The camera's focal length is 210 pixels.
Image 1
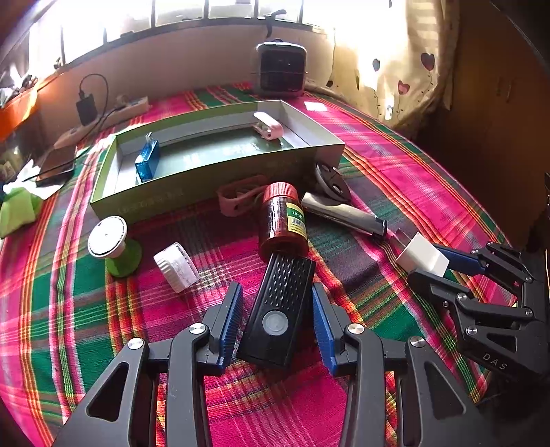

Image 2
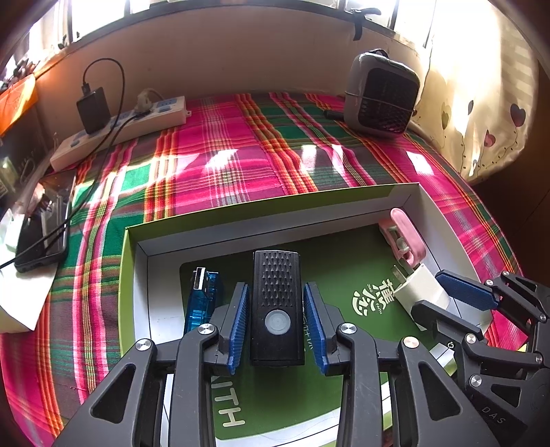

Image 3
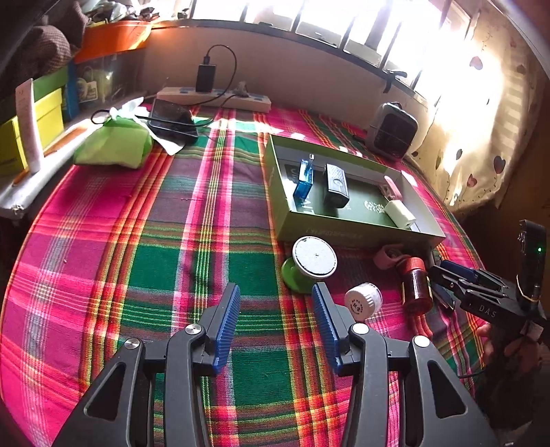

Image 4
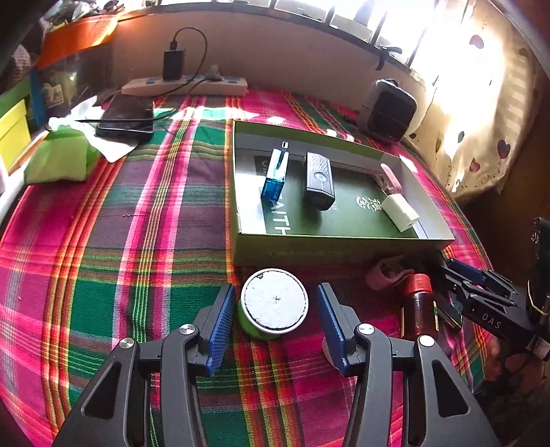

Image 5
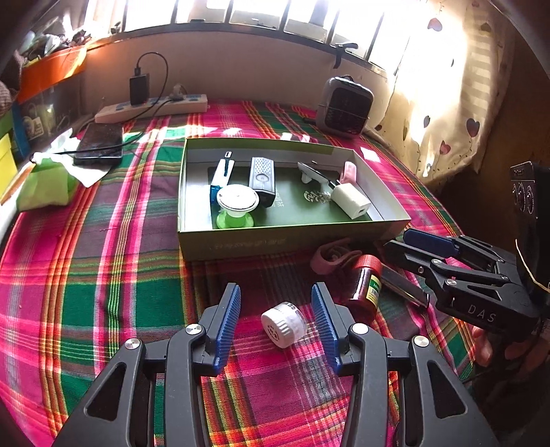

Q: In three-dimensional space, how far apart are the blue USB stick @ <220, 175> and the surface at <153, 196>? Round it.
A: 8cm
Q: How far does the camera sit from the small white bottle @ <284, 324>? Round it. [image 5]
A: 12cm
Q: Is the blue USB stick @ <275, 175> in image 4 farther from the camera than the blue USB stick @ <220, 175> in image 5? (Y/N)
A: N
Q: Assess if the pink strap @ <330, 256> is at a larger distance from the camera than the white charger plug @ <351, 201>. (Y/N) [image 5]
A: N
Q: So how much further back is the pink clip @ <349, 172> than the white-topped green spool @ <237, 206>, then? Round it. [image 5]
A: 10cm
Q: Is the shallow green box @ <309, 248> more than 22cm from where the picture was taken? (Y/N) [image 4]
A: N
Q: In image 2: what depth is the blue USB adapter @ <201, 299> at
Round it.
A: 10cm
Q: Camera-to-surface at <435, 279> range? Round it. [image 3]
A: 19cm
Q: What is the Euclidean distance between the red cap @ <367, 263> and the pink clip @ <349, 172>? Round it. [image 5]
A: 15cm
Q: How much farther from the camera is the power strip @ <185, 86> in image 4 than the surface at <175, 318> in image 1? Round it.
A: 19cm
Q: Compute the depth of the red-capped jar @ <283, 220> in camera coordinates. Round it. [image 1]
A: 13cm
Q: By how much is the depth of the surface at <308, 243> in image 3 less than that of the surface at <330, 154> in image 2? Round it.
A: 8cm
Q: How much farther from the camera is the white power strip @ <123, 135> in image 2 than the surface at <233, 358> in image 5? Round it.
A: 11cm
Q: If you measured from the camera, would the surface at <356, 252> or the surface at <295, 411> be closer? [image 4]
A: the surface at <295, 411>
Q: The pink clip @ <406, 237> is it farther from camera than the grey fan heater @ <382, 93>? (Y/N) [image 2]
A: N
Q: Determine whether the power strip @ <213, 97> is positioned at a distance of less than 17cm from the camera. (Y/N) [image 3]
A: N
